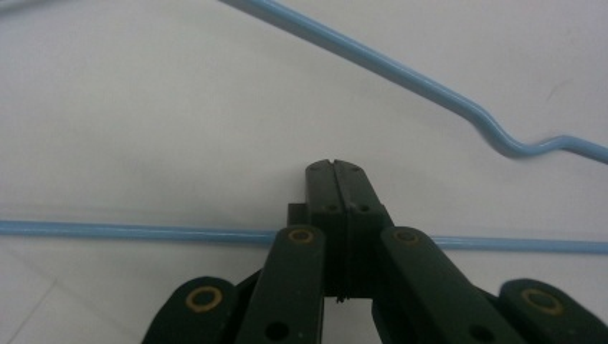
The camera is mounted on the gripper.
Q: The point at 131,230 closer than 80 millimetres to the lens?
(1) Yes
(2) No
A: (2)
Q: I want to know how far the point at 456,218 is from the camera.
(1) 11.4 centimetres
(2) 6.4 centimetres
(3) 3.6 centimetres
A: (1)
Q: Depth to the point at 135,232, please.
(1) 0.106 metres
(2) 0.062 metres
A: (1)
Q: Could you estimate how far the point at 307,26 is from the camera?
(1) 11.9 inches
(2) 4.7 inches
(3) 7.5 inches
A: (2)
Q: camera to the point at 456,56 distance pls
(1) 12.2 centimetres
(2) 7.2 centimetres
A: (1)
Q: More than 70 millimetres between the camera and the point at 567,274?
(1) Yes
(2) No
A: (1)
